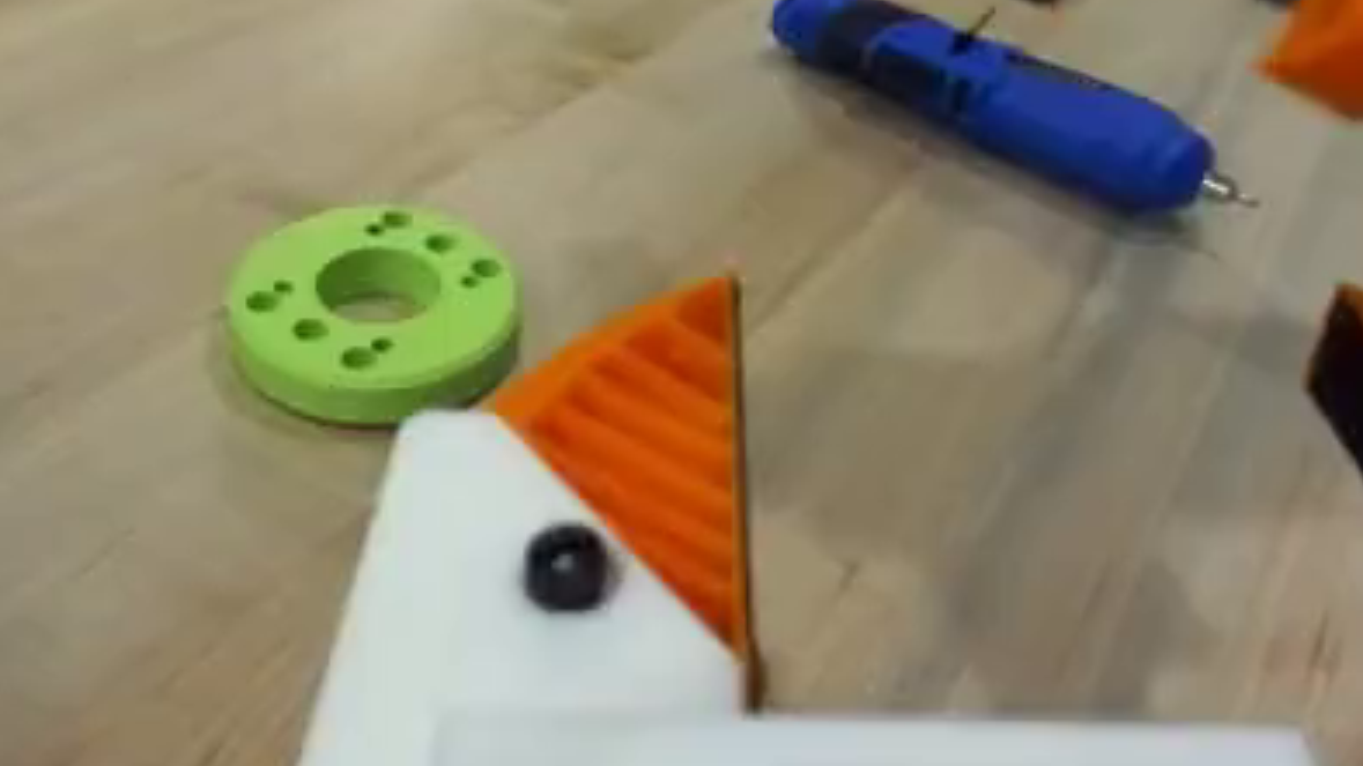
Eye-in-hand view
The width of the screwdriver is five centimetres.
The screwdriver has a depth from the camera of fifty-four centimetres.
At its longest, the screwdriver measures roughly twenty-two centimetres.
